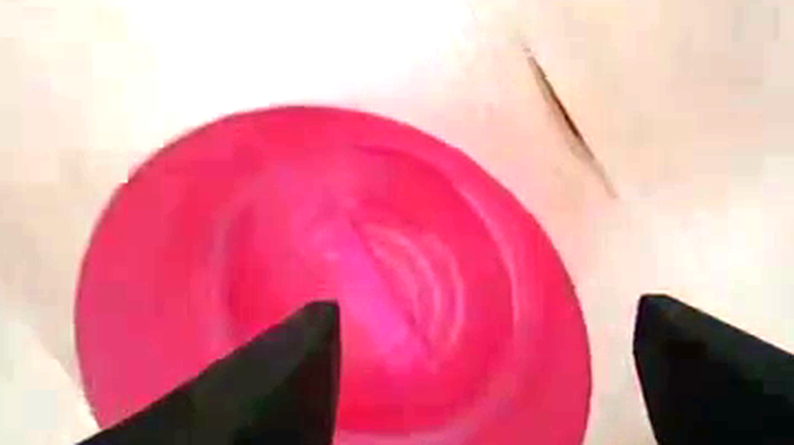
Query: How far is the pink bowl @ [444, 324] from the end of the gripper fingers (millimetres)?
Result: Roughly 81 millimeters
